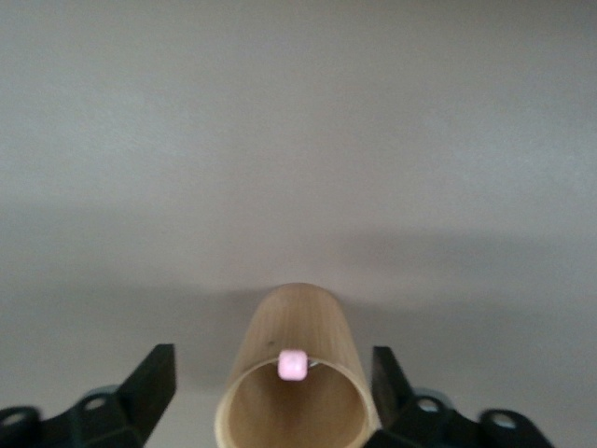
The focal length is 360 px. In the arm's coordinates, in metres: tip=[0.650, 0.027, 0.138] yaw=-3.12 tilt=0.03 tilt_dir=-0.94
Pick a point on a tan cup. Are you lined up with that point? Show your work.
Tan cup: at (297, 337)
Going straight down, the gripper lands at: (289, 284)
Offset right in the image ≈ 0.008 m
Offset up in the image ≈ -0.007 m
Image right, in the arm's axes = (cos(yaw), sin(yaw)) = (cos(-3.12), sin(-3.12)) = (-1.000, -0.022)
Image up, in the arm's axes = (-sin(yaw), cos(yaw)) = (0.022, -1.000)
Move = offset right × image right + offset up × image up = 0.008 × (-1.000, -0.022) + (-0.007) × (0.022, -1.000) = (-0.008, 0.007) m
New position = tip + move = (0.650, 0.027) + (-0.008, 0.007) = (0.642, 0.034) m
Length of the move = √((-0.008)² + 0.007²) = 0.011 m
Lined up (within 0.02 m)? 0.011 < 0.02, so yes
